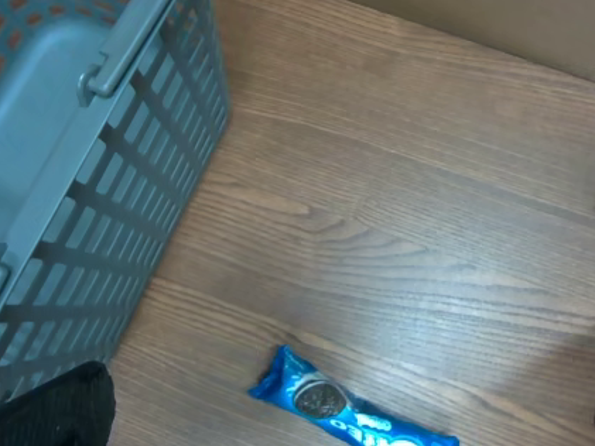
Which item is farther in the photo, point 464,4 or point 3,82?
point 3,82

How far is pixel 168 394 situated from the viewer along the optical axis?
0.462m

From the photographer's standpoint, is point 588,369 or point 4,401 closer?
point 4,401

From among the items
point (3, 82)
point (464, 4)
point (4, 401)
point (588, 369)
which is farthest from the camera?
point (3, 82)

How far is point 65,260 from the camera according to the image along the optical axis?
0.920ft

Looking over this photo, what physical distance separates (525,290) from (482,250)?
60 millimetres

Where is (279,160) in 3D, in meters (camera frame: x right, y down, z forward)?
(-0.018, -0.068, 0.505)

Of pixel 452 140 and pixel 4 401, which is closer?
pixel 4 401

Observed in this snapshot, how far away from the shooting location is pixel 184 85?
1.117ft

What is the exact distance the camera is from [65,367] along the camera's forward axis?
1.153 feet

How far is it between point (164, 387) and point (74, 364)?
0.393 feet

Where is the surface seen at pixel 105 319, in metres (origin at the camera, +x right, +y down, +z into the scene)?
(-0.153, 0.078, 0.387)

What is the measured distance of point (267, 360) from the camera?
0.462 metres

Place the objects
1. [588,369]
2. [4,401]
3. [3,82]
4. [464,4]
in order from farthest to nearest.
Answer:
[3,82] > [464,4] > [588,369] > [4,401]

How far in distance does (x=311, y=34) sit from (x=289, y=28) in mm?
27

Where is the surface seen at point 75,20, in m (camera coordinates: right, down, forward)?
(-0.235, -0.217, 0.518)

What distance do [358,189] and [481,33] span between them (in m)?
0.231

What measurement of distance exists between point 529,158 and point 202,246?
0.367 m

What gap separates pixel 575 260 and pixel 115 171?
0.446 m

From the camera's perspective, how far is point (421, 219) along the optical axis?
481 millimetres

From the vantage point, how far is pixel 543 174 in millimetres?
481

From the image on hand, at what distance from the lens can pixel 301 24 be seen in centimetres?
53.9

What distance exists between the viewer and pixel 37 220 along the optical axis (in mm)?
222
